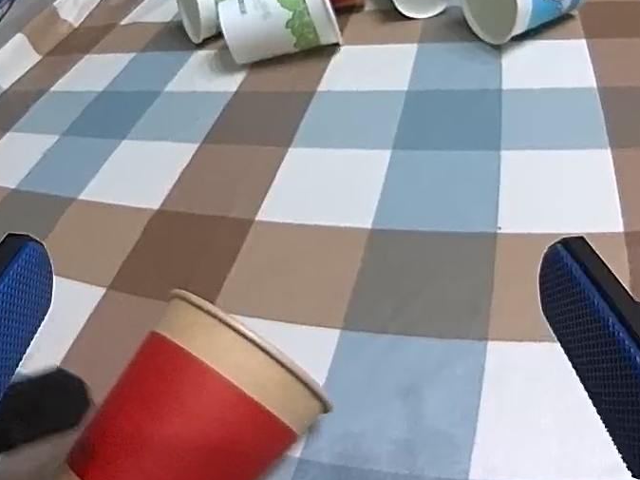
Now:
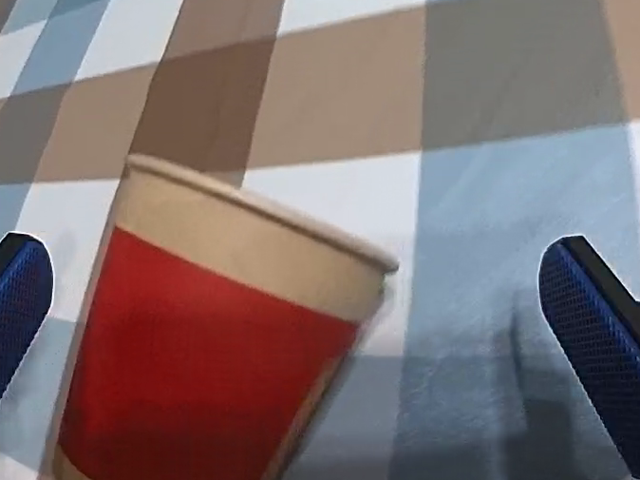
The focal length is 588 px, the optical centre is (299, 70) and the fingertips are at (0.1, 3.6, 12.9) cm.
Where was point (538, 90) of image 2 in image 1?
[432, 307]
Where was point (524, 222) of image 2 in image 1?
[400, 390]
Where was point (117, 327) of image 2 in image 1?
[144, 393]
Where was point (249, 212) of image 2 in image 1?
[246, 340]
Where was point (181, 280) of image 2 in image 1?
[197, 374]
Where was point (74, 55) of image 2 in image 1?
[81, 177]
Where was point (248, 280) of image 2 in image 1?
[242, 387]
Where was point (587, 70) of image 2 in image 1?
[469, 301]
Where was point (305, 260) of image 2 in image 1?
[278, 383]
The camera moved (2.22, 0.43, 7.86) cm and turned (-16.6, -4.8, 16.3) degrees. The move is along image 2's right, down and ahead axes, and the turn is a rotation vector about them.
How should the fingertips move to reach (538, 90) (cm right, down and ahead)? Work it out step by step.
In image 1: (432, 307)
Lens distortion: too large to triangulate
Depth by eye ≈ 17.0 cm
Right of the camera ≈ 7.4 cm
Down from the camera ≈ 0.6 cm
Offset = (right, down, depth) - fingertips = (7.4, 0.6, 17.0) - (0.1, 3.6, 12.9) = (7.3, -3.0, 4.1) cm
Would the fingertips close on that exact spot? no
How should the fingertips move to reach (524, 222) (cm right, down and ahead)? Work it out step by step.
In image 1: (400, 390)
Lens distortion: too large to triangulate
Depth by eye ≈ 14.7 cm
Right of the camera ≈ 6.1 cm
Down from the camera ≈ 4.1 cm
Offset = (right, down, depth) - fingertips = (6.1, 4.1, 14.7) - (0.1, 3.6, 12.9) = (6.0, 0.5, 1.8) cm
Would the fingertips close on that exact spot? no
